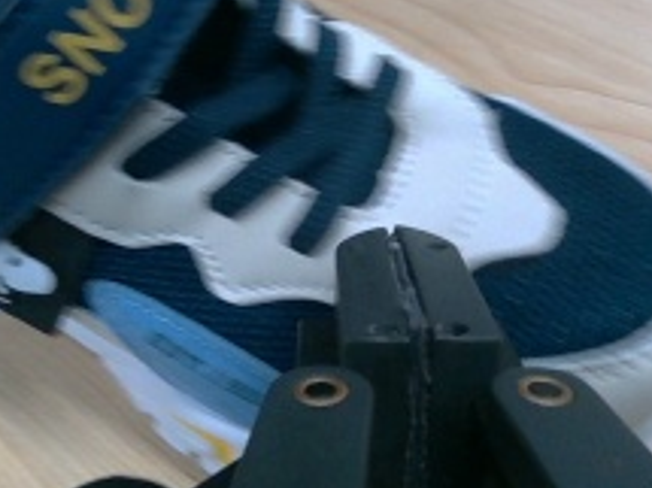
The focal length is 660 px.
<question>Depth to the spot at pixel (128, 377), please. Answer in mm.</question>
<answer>Roughly 144mm.</answer>
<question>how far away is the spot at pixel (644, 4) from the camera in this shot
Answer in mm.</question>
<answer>Roughly 216mm.</answer>
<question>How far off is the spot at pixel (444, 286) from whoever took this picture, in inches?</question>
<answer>Roughly 3.5in.</answer>
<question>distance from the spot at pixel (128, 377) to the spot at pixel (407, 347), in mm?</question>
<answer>Roughly 86mm.</answer>
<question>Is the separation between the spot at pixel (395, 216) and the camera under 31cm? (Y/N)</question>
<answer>Y.</answer>
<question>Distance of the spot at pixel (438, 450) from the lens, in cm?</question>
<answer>Roughly 7.8cm.</answer>
